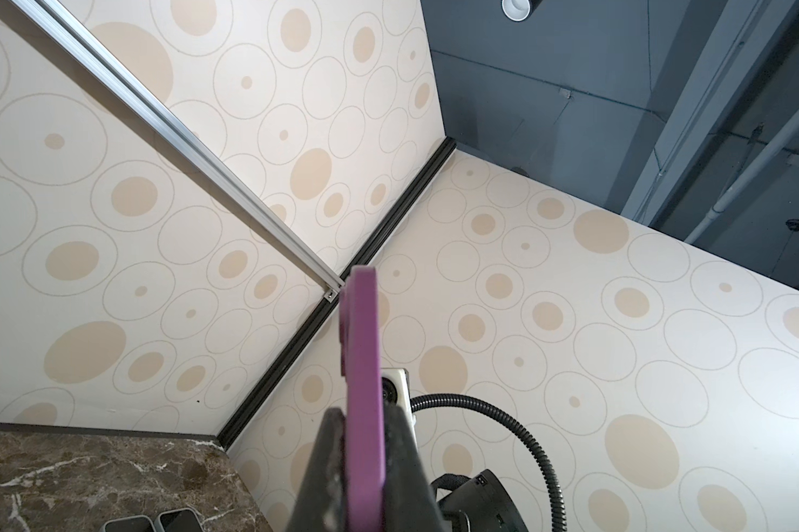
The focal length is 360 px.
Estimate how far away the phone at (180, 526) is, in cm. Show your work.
Real span ≈ 6.8 cm
Endpoints: (156, 526), (201, 526)
Apparent span = 201 - 156 = 45 px
Distance from the camera = focal length * real span / apparent span = 360 * 6.8 / 45 = 54.4 cm
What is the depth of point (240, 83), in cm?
54.3
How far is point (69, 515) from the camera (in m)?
0.442
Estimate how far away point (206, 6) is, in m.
0.468
